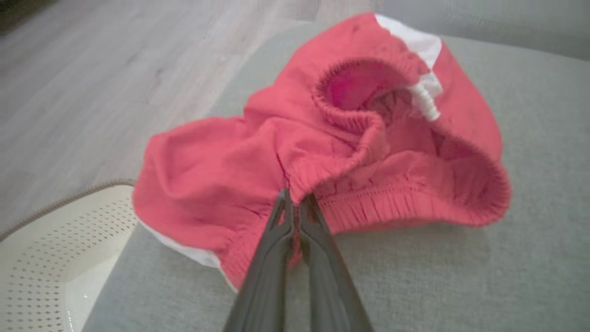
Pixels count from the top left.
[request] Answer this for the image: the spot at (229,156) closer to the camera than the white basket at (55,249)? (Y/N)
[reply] Y
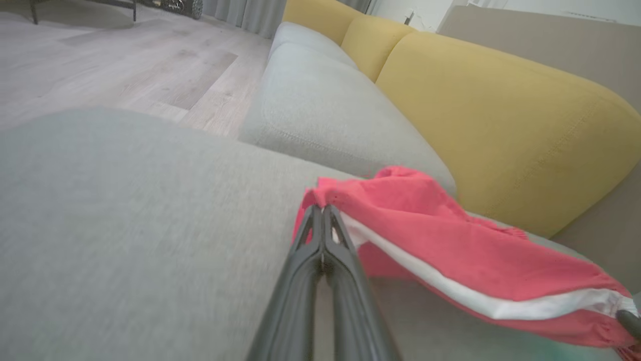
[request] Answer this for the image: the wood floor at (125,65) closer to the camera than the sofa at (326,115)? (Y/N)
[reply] N
